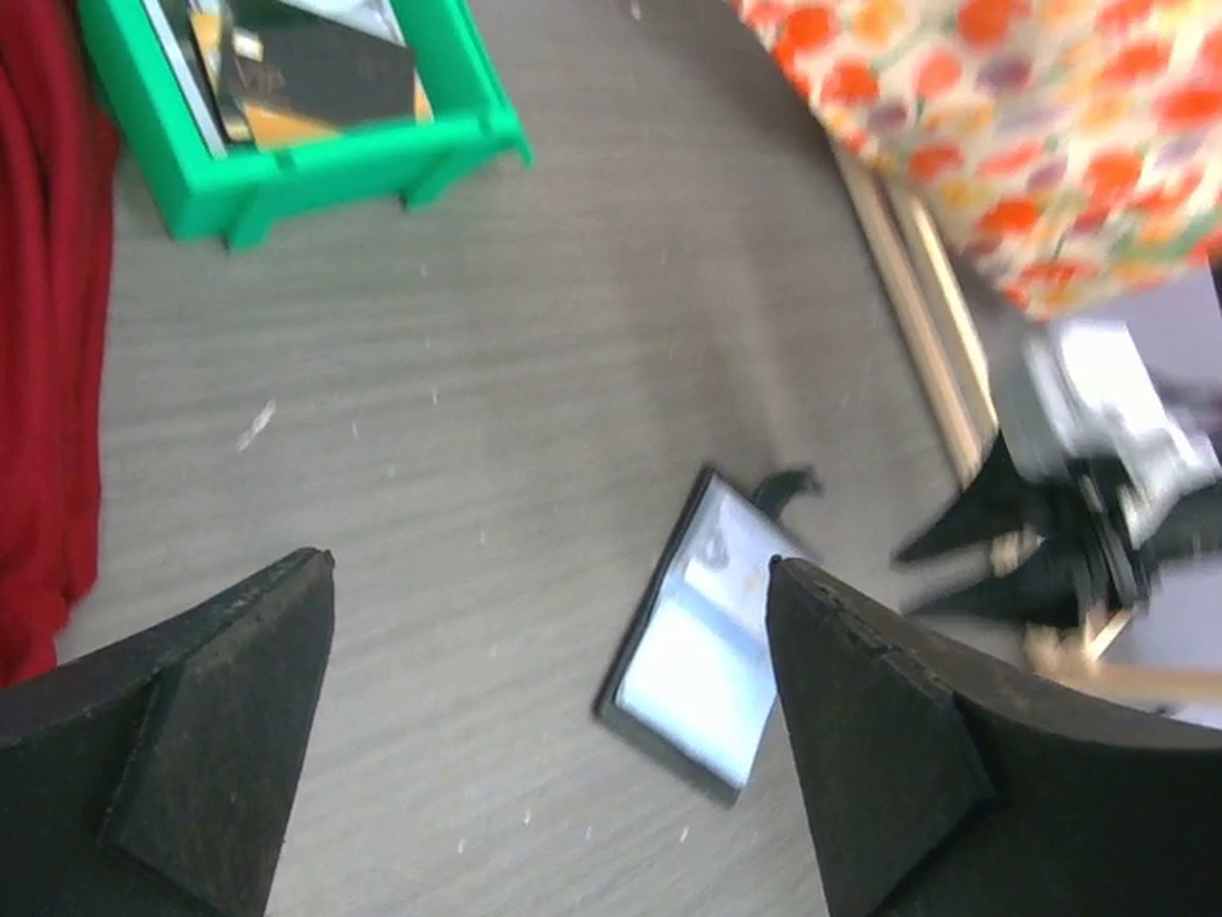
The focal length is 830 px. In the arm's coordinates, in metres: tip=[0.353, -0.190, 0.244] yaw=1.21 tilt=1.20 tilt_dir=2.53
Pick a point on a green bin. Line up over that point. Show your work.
Green bin: pixel (226, 195)
Where the gripper would land: (252, 623)
Offset right in the image ≈ -0.038 m
Offset up in the image ≈ 0.146 m
Image right, in the arm's axes = (cos(yaw), sin(yaw)) = (cos(1.21), sin(1.21)) = (0.353, 0.936)
Image up, in the arm's axes = (-sin(yaw), cos(yaw)) = (-0.936, 0.353)
Move = offset right × image right + offset up × image up = -0.038 × (0.353, 0.936) + 0.146 × (-0.936, 0.353) = (-0.150, 0.016) m
Goal = tip + move = (0.353, -0.190) + (-0.150, 0.016) = (0.203, -0.174) m
Length of the move = √((-0.150)² + 0.016²) = 0.151 m
Already lined up (within 0.02 m)? 0.151 ≥ 0.02, so no
